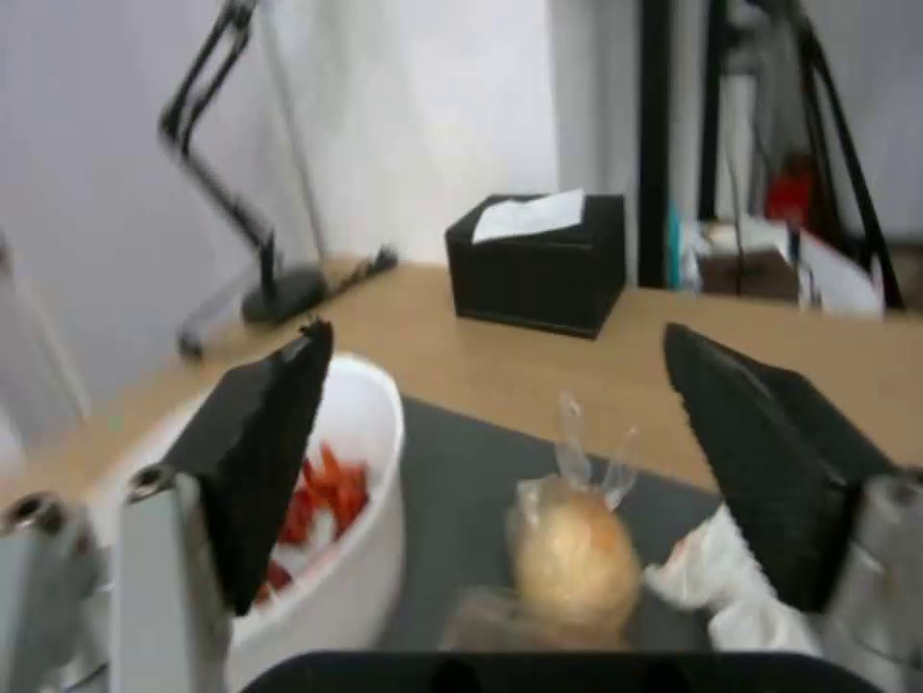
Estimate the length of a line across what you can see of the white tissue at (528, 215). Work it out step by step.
True size ≈ 13.0 cm
Endpoints: (477, 224), (582, 207)
Size in the image = √((582 - 477)² + (224 - 207)²) = 106 px
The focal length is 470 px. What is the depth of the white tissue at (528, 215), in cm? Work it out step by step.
Depth = focal length · true size / size in the image = 470 · 13.0 / 106 = 57.6 cm
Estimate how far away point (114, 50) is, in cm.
81.2
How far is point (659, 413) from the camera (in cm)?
44.1
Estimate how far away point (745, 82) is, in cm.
142.2
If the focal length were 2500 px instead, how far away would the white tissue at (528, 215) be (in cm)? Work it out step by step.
Depth = focal length · true size / size in the image = 2500 · 13.0 / 106 = 306.6 cm
